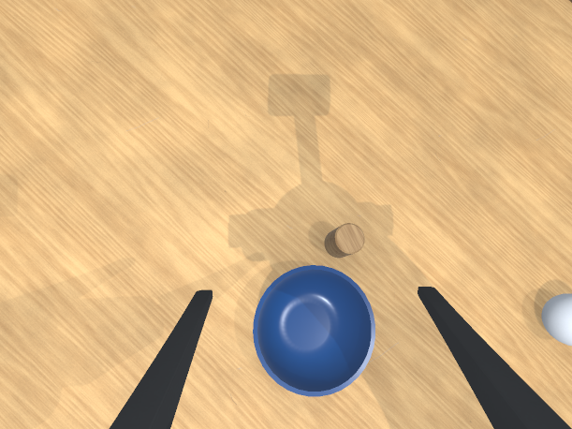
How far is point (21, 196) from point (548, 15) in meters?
0.510

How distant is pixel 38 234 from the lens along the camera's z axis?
0.261 meters

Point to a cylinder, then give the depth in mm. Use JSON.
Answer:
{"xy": [344, 241], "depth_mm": 263}

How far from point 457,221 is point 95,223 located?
0.287 meters

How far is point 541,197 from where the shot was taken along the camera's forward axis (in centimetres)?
33.4

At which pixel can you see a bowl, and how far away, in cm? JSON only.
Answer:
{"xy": [314, 331], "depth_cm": 27.3}

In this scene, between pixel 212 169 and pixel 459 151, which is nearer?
pixel 212 169

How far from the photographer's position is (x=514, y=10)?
0.375 metres

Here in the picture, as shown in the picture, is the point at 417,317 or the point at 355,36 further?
the point at 355,36

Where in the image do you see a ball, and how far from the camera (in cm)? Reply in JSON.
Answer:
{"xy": [565, 318], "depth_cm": 27.8}

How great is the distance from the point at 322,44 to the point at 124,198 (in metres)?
0.214

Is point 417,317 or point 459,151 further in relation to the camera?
point 459,151

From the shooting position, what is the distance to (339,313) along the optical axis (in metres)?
0.278

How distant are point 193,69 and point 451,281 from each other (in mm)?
273

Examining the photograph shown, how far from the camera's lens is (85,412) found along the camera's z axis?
0.243 metres

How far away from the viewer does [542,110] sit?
354mm

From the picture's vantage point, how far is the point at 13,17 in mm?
290

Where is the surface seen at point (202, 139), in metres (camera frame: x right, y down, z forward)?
(-0.066, -0.060, 0.295)

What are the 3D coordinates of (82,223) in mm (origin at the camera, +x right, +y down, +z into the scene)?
(-146, 6, 267)

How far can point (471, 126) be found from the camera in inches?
13.29
